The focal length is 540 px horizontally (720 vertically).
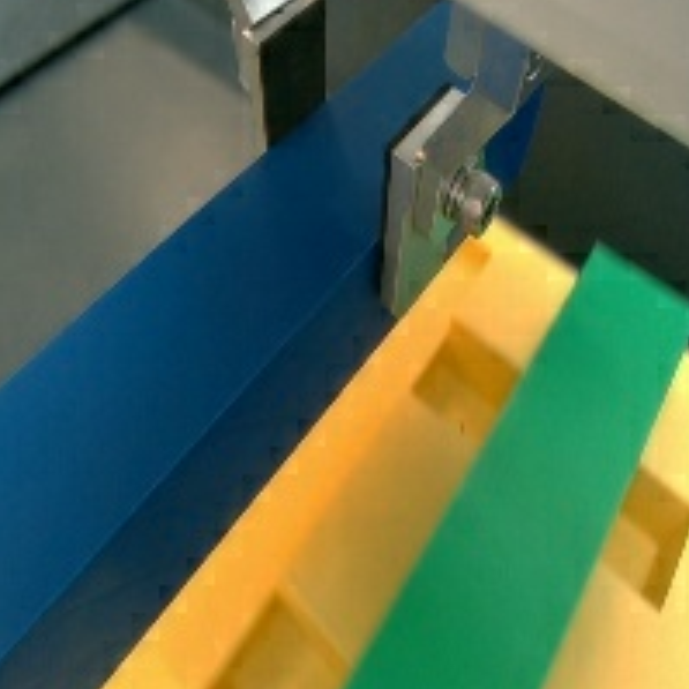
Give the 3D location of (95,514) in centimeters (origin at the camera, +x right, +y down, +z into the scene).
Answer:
(-4.4, 2.2, 9.2)

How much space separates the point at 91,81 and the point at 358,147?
0.311 meters

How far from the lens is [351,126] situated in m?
0.142

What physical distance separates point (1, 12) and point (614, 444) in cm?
42.1

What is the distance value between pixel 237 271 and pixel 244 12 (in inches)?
1.77

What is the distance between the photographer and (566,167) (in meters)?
0.284

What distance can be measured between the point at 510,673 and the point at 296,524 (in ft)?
0.253

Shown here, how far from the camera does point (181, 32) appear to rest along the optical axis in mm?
398

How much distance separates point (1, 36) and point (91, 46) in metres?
0.059

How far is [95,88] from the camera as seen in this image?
1.199ft

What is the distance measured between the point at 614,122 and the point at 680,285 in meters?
0.069

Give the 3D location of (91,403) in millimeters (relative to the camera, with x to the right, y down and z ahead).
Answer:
(-49, 9, 102)

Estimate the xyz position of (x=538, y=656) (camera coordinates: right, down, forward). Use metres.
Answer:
(0.048, 0.058, 0.136)

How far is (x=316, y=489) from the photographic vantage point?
0.190 m

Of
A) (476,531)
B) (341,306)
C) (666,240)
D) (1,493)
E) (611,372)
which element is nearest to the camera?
(1,493)

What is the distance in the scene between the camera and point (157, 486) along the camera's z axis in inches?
3.76

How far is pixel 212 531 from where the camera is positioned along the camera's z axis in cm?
12.0

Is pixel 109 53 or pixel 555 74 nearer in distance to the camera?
pixel 555 74

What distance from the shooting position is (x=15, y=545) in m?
0.089

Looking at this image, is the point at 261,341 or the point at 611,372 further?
the point at 611,372

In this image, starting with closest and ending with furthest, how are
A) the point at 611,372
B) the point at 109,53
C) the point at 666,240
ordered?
the point at 611,372 < the point at 666,240 < the point at 109,53

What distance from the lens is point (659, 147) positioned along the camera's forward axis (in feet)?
0.832

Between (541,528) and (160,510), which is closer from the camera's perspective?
(160,510)
